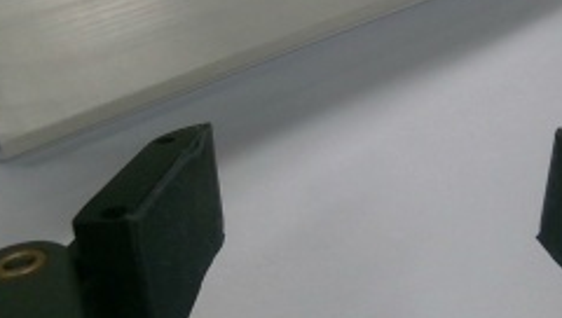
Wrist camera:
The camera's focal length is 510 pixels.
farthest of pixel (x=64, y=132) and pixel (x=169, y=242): pixel (x=64, y=132)
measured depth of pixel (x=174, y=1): 26.6 centimetres
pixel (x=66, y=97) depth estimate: 22.5 centimetres
